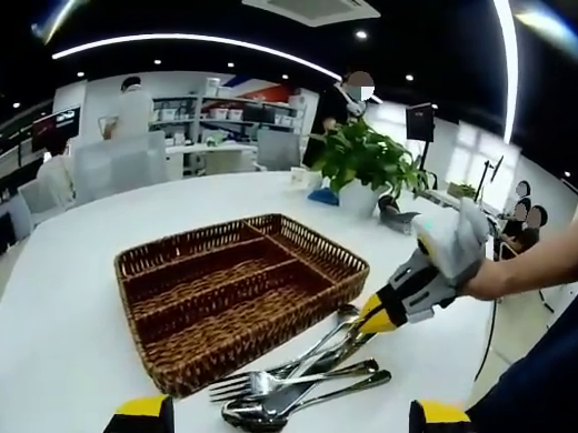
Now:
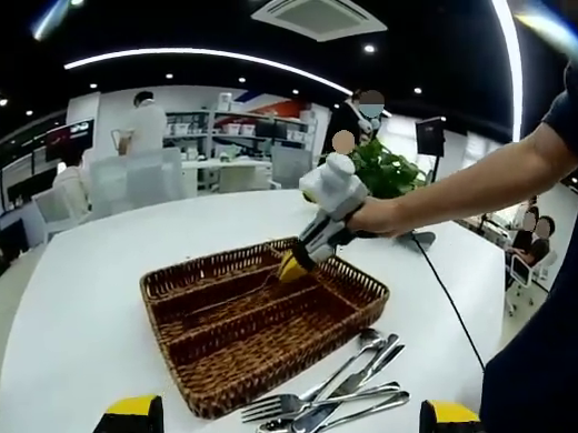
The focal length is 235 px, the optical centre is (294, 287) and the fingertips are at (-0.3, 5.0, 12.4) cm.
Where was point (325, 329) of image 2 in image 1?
[299, 303]
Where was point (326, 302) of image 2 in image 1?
[303, 278]
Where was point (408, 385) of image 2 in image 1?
[389, 364]
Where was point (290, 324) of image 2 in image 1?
[265, 300]
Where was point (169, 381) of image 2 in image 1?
[136, 356]
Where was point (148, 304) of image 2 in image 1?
[120, 281]
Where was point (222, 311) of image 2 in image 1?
[195, 287]
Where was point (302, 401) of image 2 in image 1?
[275, 379]
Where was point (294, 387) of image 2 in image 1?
[267, 364]
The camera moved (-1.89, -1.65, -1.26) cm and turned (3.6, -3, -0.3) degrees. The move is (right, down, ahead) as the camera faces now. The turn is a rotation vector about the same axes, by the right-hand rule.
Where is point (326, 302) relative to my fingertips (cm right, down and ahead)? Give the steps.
Same point in image 1: (303, 278)
Lens distortion: small
With the camera's turn undone = (303, 278) rotated by (-3.6, 3, 0.3) degrees = (315, 293)
Disparity in x = 315 - 326 = -11 px
Pixels from centre = 315 - 294 = 21 px
Depth = (focal length · move right - pixels from centre · move ahead) / disparity = (235 · (-1.89) - 21 · (-1.26)) / (-11) = (-444.15 - (-26.46)) / (-11) = -417.69 / (-11) = 38.0 cm
Right of the camera = (x - centre x) · depth / focal length = (326 - 294) · 38.0 / 235 = 5.2 cm
Down from the camera = (y - centre y) · depth / focal length = (302 - 287) · 38.0 / 235 = 2.4 cm
From the fingertips = (right, down, depth) - fingertips = (5.2, 2.4, 38.0) - (-0.3, 5.0, 12.4) = (5.5, -2.6, 25.6) cm
Between the fingers? no
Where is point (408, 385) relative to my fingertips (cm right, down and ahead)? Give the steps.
Same point in image 1: (389, 364)
Lens distortion: too large to triangulate
Depth ≈ 27.8 cm
Right of the camera ≈ 15.9 cm
Down from the camera ≈ 13.7 cm
From the fingertips = (right, down, depth) - fingertips = (15.9, 13.7, 27.8) - (-0.3, 5.0, 12.4) = (16.2, 8.7, 15.4) cm
Between the fingers? no
